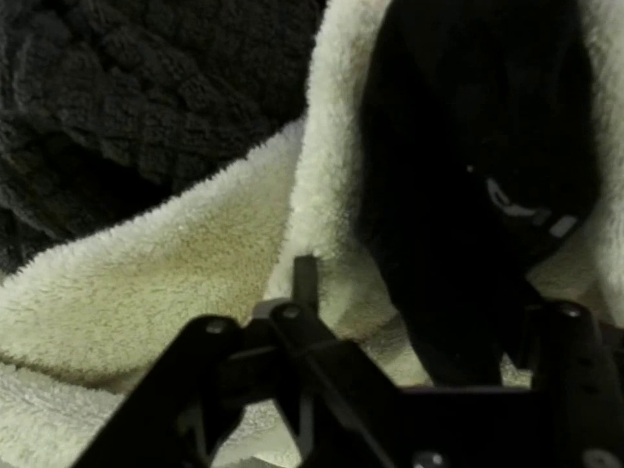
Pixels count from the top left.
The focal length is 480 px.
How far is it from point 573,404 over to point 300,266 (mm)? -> 89 mm.
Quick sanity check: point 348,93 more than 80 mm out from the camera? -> Yes.
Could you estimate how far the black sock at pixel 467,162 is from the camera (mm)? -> 149 mm.
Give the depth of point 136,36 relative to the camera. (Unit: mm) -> 173 mm.
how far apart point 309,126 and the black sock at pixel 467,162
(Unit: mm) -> 51 mm.
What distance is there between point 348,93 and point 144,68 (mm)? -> 78 mm.
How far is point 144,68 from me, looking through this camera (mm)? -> 173 mm.
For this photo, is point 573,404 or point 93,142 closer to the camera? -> Point 573,404.
